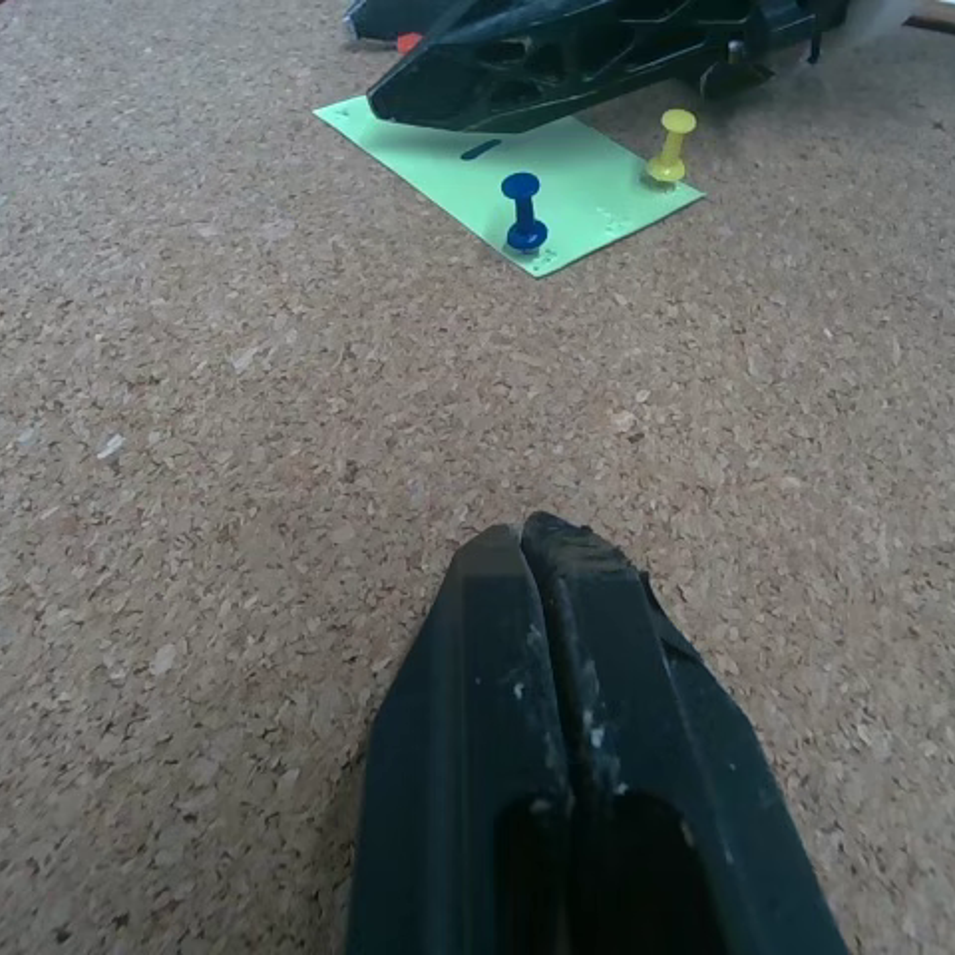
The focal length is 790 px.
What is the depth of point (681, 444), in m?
0.12
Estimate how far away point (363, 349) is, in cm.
13.1
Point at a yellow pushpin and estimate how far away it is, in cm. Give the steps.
Position in the image: (675, 146)
Edges: (662, 181), (679, 108)
Apparent span = √((679 - 662)² + (181 - 108)²) = 75 px
Actual span ≈ 1.5 cm
Distance from the camera = focal length · actual span / apparent span = 790 · 1.5 / 75 = 15.8 cm
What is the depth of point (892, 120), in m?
0.20
